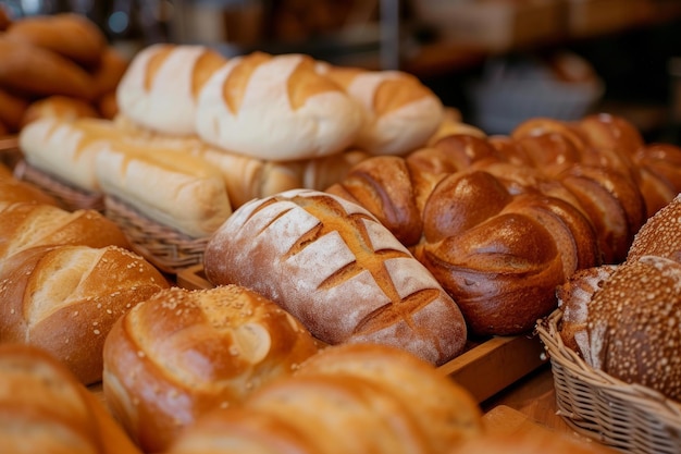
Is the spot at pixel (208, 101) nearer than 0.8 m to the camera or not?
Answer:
No
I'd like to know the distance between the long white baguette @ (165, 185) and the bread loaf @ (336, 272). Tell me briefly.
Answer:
About 0.311 m apart.
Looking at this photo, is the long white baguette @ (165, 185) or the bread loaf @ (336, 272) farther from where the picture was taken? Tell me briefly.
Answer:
The long white baguette is further away.
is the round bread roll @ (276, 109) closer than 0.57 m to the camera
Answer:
No
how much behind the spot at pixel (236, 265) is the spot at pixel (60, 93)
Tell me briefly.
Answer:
0.525 m.
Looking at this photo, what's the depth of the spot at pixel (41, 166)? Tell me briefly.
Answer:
About 1.364 m.
